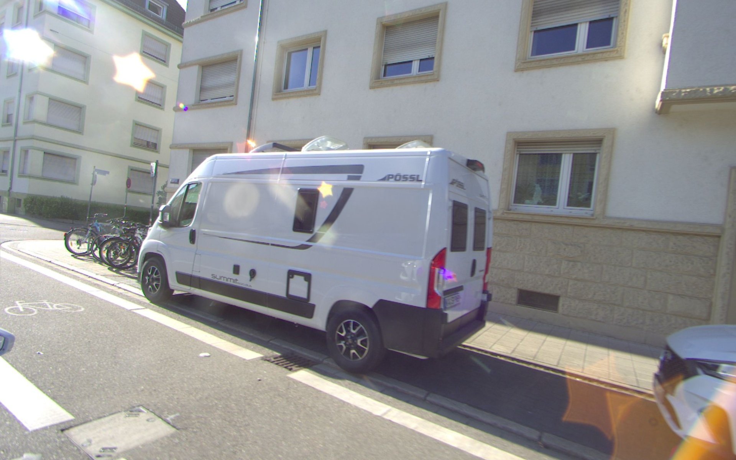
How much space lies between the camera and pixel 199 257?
565 centimetres

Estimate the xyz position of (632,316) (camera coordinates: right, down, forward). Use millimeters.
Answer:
(4719, 1305, 6793)

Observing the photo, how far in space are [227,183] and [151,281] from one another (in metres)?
2.26

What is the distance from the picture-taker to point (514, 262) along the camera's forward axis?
7868 mm

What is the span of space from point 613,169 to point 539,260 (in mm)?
2090

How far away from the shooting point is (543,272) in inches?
298

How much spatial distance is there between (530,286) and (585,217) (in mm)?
1643

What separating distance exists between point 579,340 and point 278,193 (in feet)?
18.1

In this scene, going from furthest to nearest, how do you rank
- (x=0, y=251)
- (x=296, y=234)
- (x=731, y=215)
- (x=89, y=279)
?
(x=0, y=251) > (x=89, y=279) > (x=731, y=215) > (x=296, y=234)

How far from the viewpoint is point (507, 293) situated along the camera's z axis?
26.0ft

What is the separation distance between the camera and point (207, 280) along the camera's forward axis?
555 centimetres

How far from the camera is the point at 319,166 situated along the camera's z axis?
15.2 ft

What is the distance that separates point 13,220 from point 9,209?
579 centimetres

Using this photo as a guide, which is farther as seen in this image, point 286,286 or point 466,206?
point 286,286

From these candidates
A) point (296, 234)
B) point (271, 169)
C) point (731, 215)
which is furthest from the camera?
point (731, 215)

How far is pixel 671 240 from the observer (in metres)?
6.54

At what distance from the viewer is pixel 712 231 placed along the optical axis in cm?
621

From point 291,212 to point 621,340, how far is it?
6221 mm

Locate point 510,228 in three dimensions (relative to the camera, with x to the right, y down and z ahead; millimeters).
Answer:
(2951, -244, 7936)

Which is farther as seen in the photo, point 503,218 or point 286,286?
point 503,218

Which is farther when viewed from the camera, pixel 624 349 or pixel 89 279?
pixel 89 279

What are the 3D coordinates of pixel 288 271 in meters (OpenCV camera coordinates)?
(-1.02, 0.37, 4.74)

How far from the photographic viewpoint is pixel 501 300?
26.1ft
